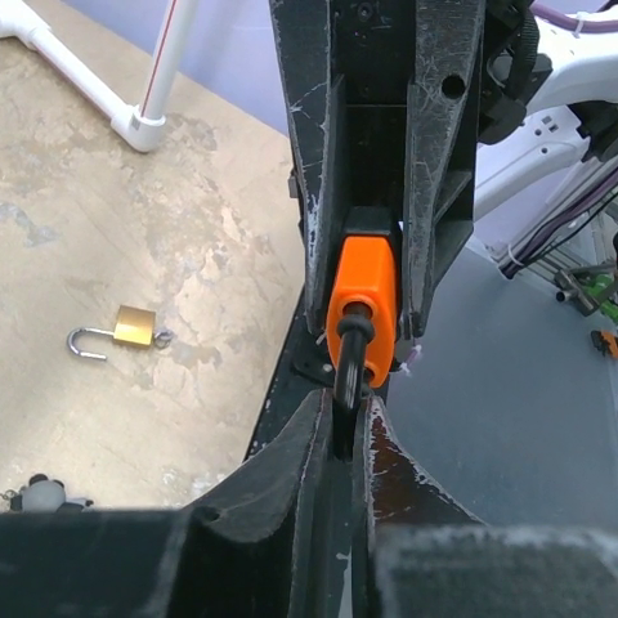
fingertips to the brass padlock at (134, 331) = 39.6 centimeters
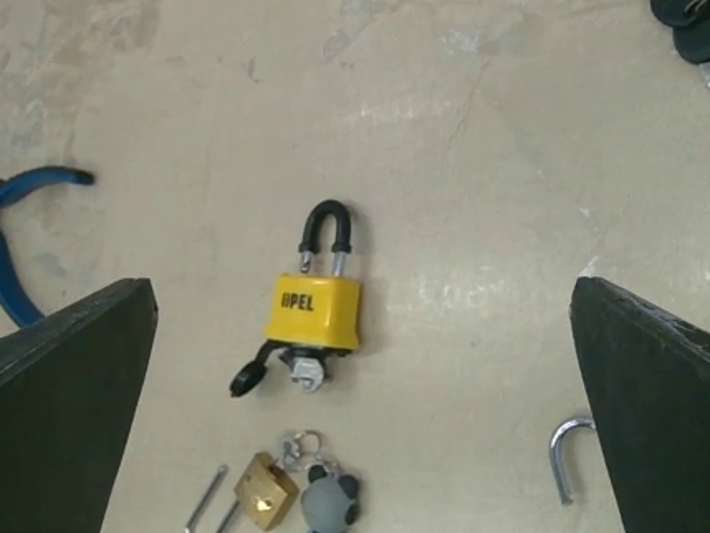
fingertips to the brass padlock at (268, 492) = 26.8 centimeters
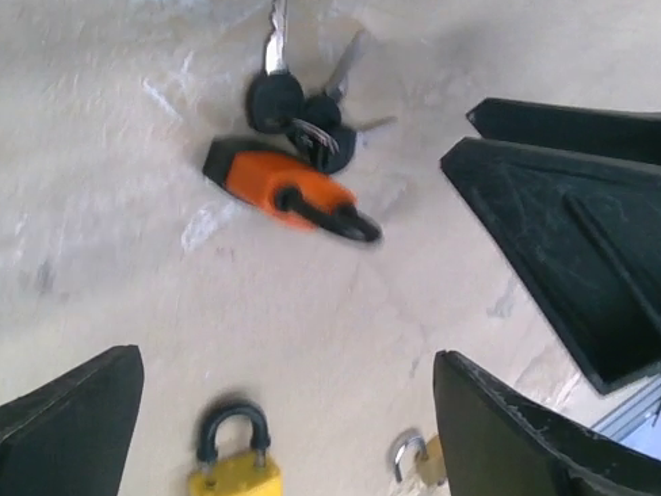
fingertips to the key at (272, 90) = 11.4 centimeters
